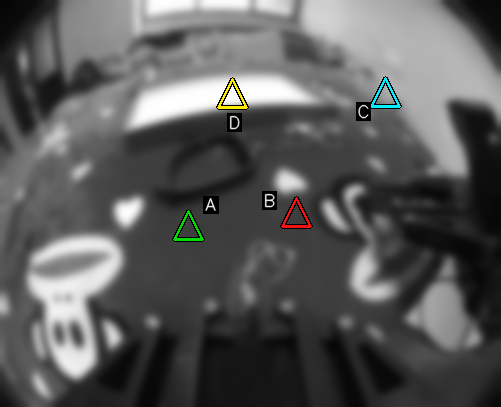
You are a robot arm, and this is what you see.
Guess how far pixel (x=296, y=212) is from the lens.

approx. 15.8 centimeters

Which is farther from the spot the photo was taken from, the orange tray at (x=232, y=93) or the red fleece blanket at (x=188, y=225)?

the orange tray

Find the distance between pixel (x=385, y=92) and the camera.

approx. 107.8 centimeters

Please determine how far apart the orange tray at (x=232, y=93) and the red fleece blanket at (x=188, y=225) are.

approx. 25.4 centimeters

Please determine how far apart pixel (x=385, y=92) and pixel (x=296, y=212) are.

approx. 178.8 centimeters

